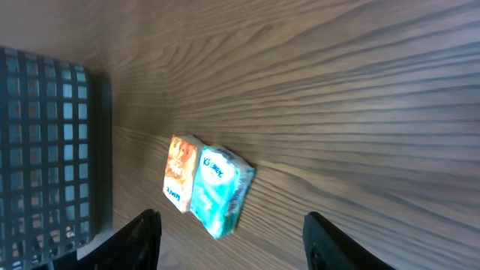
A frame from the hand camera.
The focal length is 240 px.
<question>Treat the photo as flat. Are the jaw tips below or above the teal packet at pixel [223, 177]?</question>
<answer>below</answer>
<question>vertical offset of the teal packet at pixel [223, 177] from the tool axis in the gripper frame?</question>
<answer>down: 0.053 m</answer>
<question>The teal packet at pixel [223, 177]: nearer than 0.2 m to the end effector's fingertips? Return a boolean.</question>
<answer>true</answer>
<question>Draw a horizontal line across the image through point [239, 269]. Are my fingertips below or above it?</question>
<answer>above</answer>
